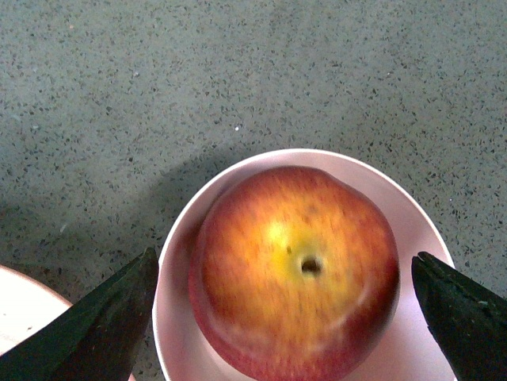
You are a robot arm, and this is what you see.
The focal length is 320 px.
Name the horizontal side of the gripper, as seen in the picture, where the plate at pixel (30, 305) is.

left

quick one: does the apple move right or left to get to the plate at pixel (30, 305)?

left

